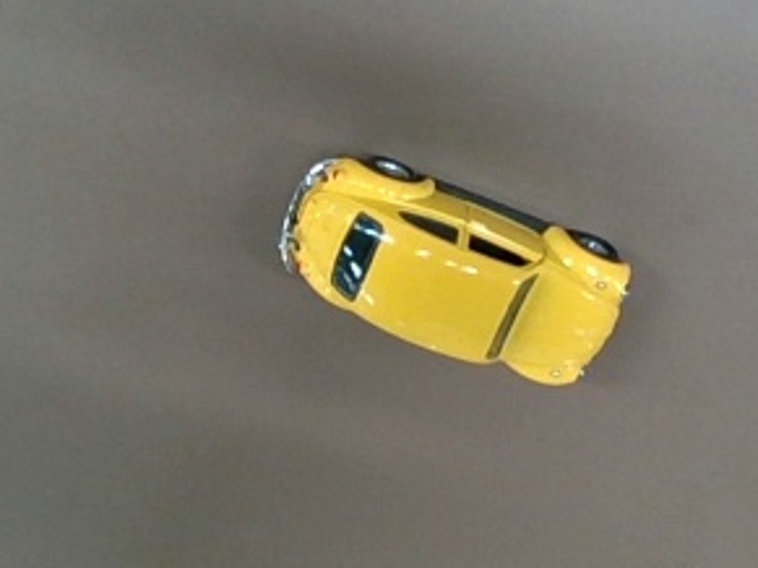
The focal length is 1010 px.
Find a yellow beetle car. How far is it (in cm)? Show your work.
Location: (470, 277)
Endpoints: (291, 209), (613, 330)
Size in pixels = √((613 − 291)² + (330 − 209)²) = 344 px
Physical size ≈ 10.4 cm
Distance = focal length × physical size / size in pixels = 1010 × 10.4 / 344 = 30.5 cm
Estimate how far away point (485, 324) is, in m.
0.292
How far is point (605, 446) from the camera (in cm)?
34.9
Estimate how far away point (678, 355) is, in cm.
33.7
